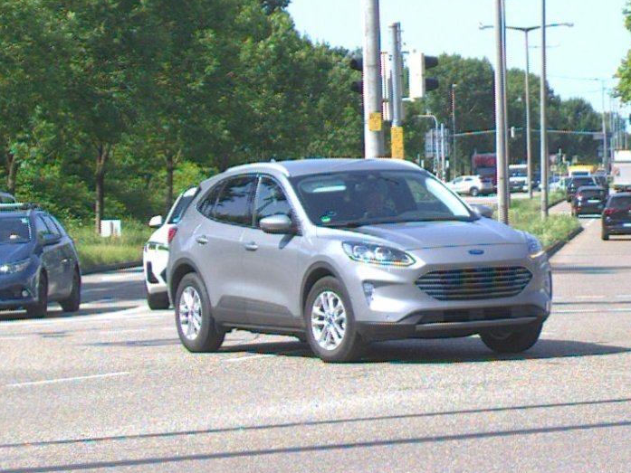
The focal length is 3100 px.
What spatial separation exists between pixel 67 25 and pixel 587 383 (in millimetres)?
51714

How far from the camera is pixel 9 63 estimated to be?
71.0m

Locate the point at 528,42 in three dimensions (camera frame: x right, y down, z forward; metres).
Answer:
(4.81, -4.37, 70.05)

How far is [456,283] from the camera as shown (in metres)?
24.9

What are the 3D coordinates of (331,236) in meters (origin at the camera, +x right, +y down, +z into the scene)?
(0.13, 0.00, 25.57)

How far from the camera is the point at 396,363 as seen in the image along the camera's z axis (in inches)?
1000

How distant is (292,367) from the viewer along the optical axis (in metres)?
25.1

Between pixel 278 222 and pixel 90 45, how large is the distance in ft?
157

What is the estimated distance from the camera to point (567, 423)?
726 inches

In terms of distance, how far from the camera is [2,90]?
237 feet

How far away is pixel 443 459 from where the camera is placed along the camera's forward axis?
16.5m

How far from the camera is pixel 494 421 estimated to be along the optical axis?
18810mm

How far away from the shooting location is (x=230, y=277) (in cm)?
2716

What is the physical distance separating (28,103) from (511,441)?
55661 millimetres

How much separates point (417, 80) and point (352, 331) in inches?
506

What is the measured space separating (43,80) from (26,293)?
33.3 meters

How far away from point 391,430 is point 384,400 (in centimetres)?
255

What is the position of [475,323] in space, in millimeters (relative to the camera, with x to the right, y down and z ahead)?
(1288, 696, 24949)
